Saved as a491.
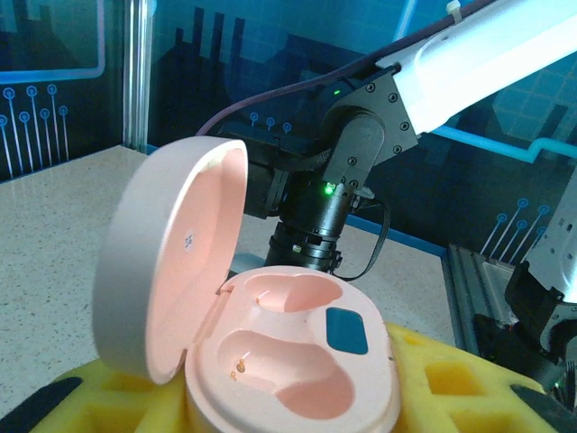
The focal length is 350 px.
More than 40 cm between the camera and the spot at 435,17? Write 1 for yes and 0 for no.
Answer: 1
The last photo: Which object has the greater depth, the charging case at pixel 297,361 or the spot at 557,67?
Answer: the spot at 557,67
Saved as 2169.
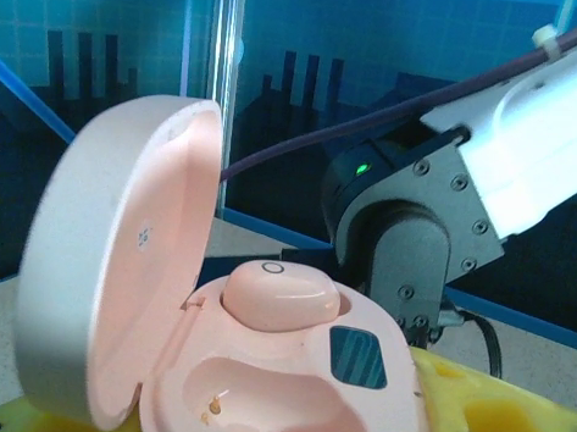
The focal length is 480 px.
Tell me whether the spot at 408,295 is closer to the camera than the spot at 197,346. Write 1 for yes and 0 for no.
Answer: 0
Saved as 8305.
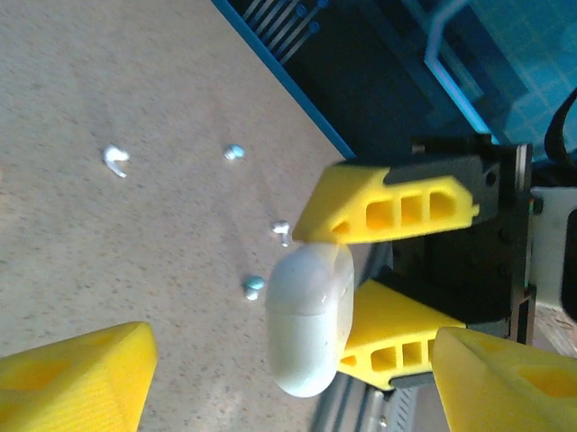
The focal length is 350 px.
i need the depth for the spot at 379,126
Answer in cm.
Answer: 68 cm
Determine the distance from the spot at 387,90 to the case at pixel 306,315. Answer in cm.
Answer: 63 cm
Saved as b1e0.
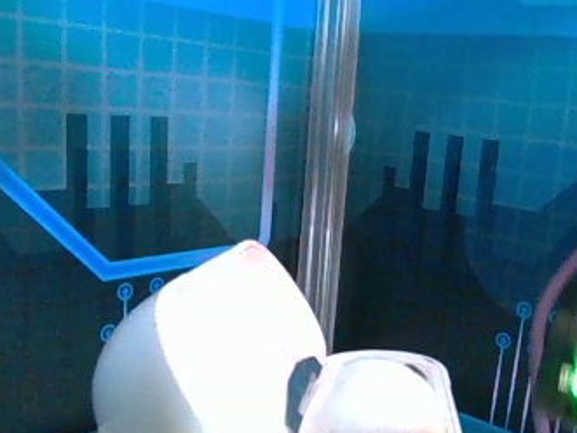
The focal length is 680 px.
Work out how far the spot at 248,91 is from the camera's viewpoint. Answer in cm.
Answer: 75 cm
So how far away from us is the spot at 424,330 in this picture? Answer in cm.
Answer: 77 cm
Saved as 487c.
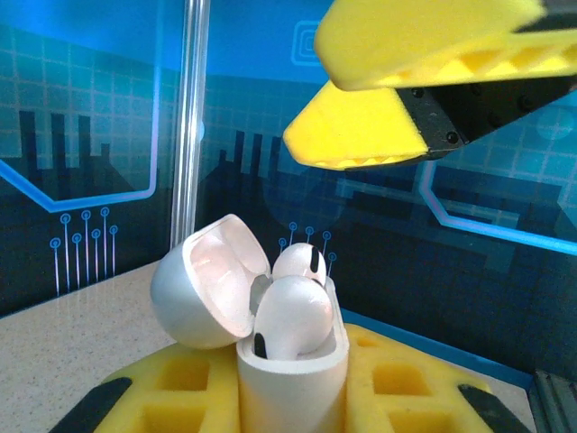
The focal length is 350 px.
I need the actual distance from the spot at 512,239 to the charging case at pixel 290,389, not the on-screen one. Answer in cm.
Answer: 59 cm
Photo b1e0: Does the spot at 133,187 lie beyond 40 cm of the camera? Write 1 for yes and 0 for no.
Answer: 1
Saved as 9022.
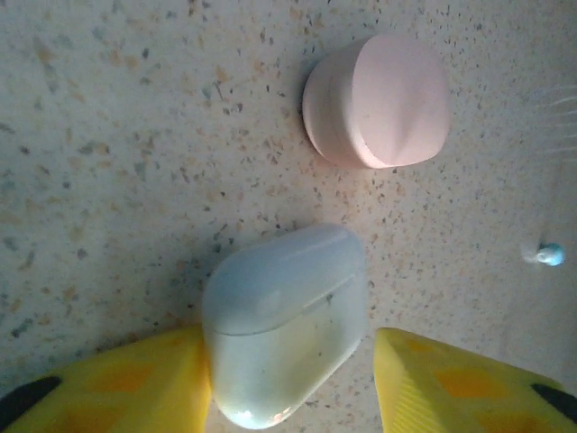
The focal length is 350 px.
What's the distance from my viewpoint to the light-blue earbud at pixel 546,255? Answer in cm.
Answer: 30 cm
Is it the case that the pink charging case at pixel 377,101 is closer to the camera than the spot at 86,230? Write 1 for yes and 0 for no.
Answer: 0
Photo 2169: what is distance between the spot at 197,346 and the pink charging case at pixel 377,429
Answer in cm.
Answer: 3 cm
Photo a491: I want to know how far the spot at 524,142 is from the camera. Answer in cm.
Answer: 59 cm
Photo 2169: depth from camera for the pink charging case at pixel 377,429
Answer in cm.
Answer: 6 cm
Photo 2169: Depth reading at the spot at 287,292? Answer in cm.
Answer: 8 cm
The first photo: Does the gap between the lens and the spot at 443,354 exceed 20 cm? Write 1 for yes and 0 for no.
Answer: 0
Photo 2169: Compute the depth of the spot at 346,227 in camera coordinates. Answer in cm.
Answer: 19 cm
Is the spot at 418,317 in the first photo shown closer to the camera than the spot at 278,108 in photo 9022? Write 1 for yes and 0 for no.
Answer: 0
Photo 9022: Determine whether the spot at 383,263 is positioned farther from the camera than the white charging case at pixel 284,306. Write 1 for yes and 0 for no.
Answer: 1
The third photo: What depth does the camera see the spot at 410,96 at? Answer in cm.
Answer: 63 cm
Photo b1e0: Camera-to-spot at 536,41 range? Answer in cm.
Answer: 65 cm
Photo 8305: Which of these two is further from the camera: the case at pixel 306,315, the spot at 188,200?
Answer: the spot at 188,200
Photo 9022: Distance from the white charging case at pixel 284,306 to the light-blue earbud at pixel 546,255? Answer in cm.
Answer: 31 cm
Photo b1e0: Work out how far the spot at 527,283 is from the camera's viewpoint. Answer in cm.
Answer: 68 cm
